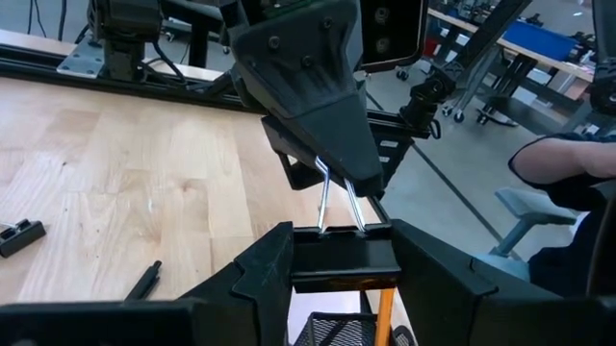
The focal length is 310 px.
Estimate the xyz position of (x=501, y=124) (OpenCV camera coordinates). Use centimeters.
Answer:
(266.3, -72.0, 430.3)

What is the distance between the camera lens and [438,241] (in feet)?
0.278

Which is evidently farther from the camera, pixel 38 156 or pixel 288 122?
pixel 38 156

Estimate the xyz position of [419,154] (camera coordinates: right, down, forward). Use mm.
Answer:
(974, -196, 2793)

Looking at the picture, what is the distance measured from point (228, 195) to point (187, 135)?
0.140 meters

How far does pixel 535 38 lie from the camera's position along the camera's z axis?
3125 millimetres

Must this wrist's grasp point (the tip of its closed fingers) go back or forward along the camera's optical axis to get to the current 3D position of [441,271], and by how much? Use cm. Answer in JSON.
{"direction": "back", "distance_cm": 4.0}

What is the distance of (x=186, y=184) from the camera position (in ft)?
1.239

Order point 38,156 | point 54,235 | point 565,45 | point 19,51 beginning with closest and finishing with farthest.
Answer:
point 54,235 → point 38,156 → point 19,51 → point 565,45

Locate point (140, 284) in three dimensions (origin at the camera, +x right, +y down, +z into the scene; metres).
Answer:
(-0.142, 0.091, 0.257)

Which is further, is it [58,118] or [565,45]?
[565,45]

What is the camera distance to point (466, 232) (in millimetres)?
2030

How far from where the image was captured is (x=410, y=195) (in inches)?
85.99

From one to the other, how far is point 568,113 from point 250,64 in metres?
4.298

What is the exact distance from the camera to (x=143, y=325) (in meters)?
0.035

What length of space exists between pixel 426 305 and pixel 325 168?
0.066 meters

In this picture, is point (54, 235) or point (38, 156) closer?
point (54, 235)

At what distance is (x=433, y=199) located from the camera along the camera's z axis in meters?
2.244

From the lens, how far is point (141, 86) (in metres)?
0.497

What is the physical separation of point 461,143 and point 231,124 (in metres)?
3.370

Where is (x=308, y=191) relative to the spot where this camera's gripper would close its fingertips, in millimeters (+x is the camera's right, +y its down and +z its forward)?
(-13, 3, 333)

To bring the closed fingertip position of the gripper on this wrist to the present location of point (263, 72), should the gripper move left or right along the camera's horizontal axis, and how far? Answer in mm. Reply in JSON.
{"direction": "left", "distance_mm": 30}

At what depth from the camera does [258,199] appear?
397 mm

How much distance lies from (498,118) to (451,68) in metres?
4.173

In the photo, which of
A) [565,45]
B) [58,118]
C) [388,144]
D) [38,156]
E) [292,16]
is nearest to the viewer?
[292,16]

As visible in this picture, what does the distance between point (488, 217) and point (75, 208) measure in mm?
2508

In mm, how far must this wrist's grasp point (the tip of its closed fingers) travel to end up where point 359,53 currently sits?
87
